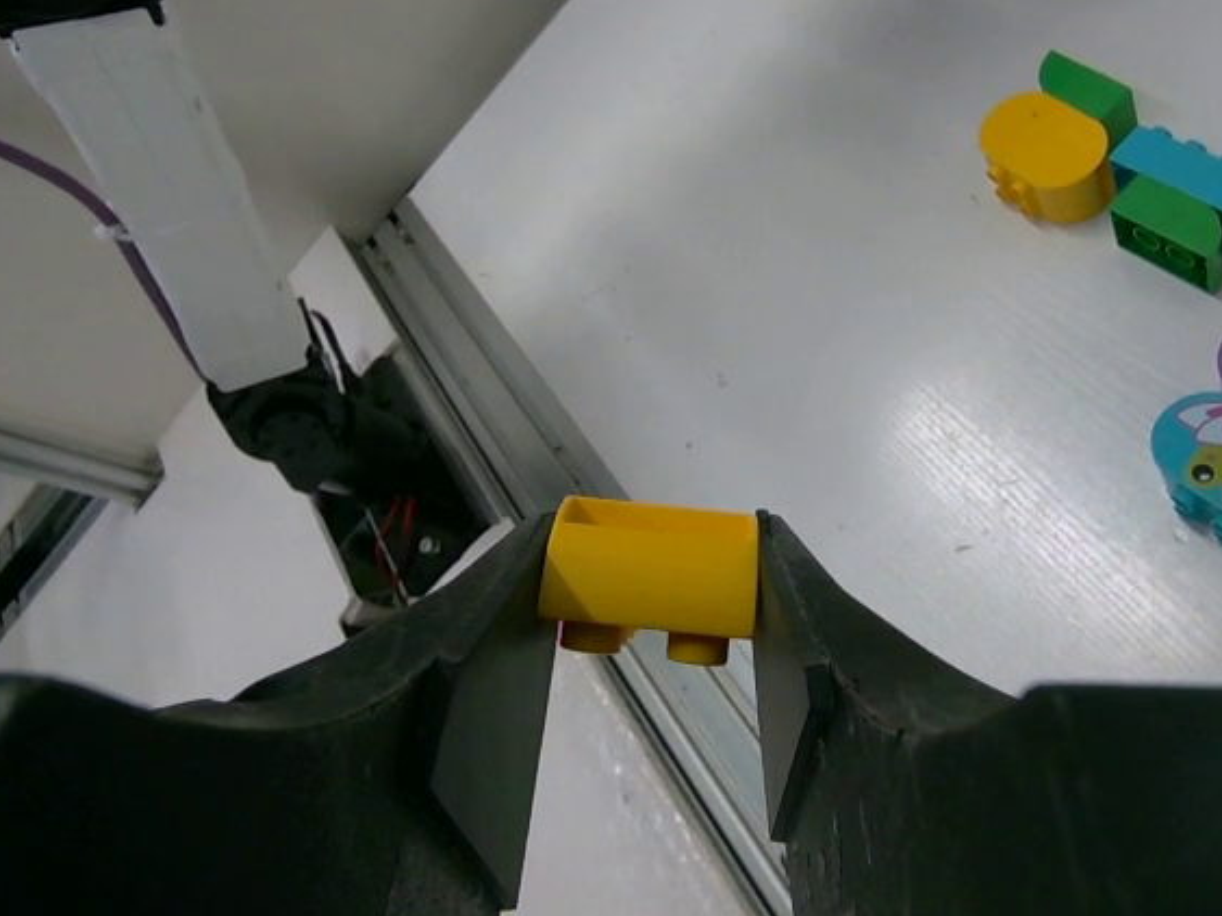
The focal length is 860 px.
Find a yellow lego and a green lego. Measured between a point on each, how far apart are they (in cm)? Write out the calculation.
Yellow lego: at (1047, 148), depth ≈ 38.1 cm
Green lego: at (1162, 224), depth ≈ 34.1 cm
Offset across the image ≈ 5.3 cm
Depth offset = 38.1 - 34.1 = 4.0 cm
Straight-line distance = √(offset across the image² + depth offset²) = √(5.3² + 4.0²) = 6.6 cm
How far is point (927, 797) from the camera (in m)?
0.048
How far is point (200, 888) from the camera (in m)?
0.046
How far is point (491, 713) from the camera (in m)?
0.094
